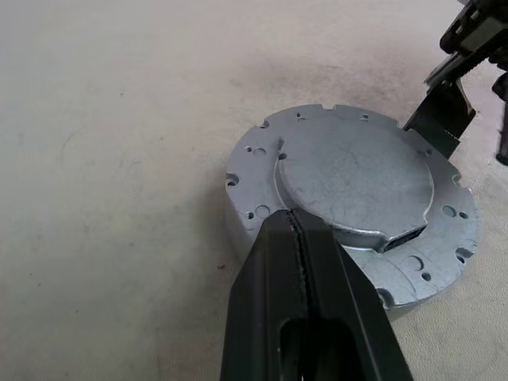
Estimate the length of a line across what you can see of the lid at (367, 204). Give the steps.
Physical span ≈ 9.6 cm
Endpoints: (236, 145), (475, 253)
Span in pixels = √((475 - 236)² + (253 - 145)²) = 262 px
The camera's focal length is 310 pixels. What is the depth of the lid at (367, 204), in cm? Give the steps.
Distance = focal length × physical span / span in pixels = 310 × 9.6 / 262 = 11.4 cm
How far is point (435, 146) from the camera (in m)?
0.147
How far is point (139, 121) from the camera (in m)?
0.173
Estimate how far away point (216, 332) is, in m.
0.109
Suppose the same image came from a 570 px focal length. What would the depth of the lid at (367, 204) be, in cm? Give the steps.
Distance = focal length × physical span / span in pixels = 570 × 9.6 / 262 = 20.9 cm
